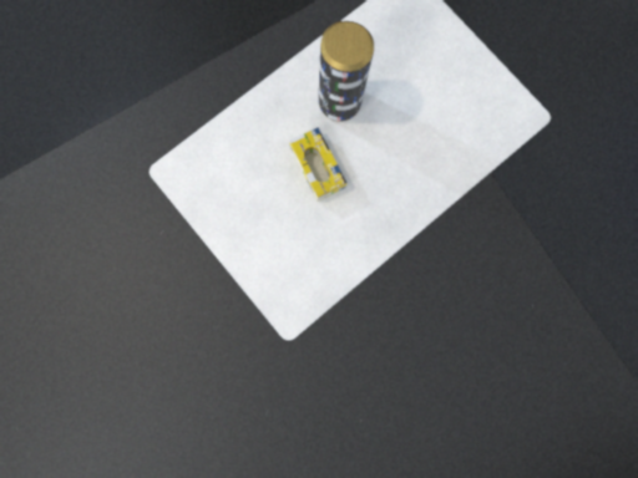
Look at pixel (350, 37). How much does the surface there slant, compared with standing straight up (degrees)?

90

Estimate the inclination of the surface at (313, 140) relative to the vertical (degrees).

89

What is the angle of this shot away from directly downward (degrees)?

9

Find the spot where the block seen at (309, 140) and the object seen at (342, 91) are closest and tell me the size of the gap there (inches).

0.9

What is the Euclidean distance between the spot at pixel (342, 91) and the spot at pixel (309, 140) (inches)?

3.1

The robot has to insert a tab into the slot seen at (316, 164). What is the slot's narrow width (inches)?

0.8

